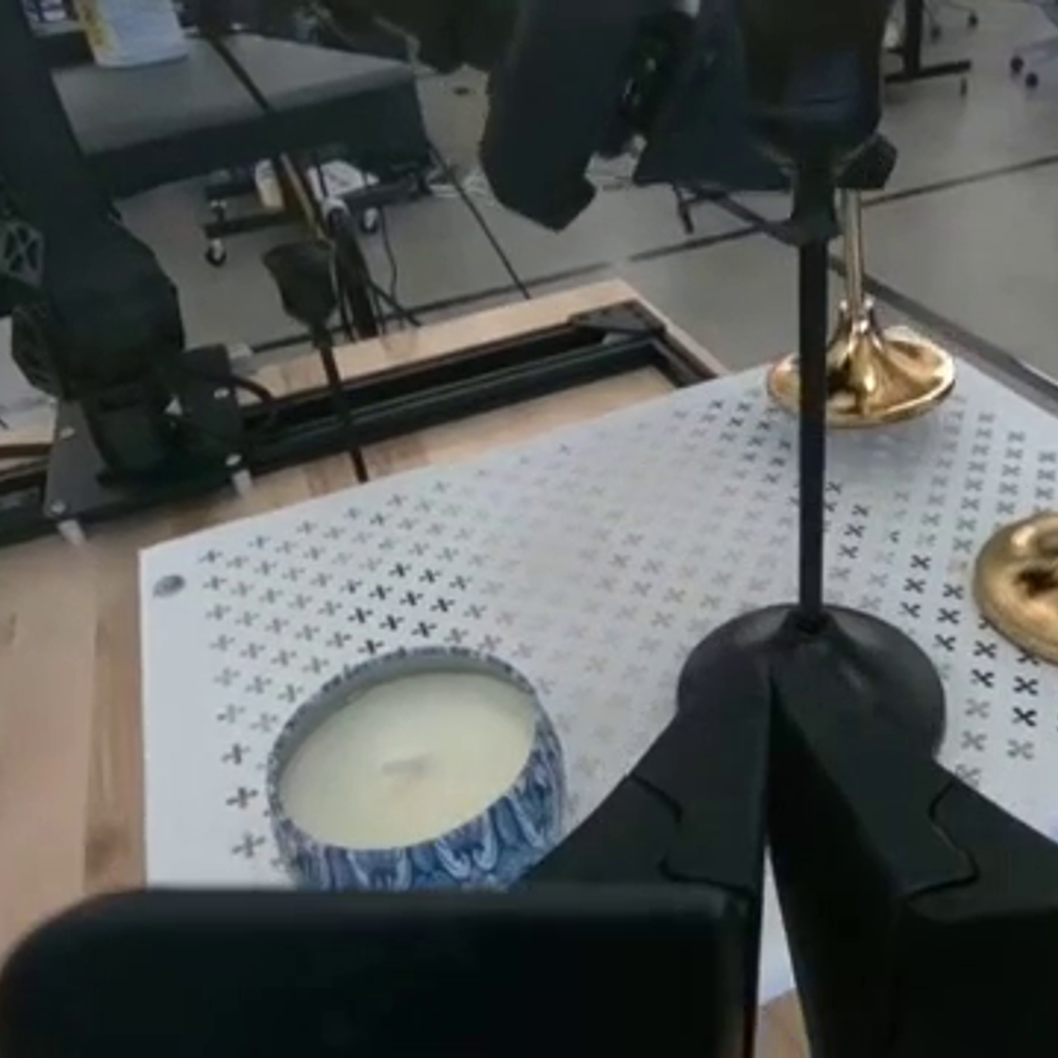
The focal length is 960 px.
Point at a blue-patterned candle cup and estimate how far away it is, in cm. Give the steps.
Position in the image: (415, 762)
Edges: (268, 768), (562, 768)
Size in pixels = 562 - 268 = 294 px
Real size ~ 6.2 cm
Depth = focal length * real size / size in pixels = 960 * 6.2 / 294 = 20.2 cm
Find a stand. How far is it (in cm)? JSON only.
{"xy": [844, 645], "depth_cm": 23.4}
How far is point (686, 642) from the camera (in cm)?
27.3
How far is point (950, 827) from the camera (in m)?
0.07
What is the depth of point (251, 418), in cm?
68.2
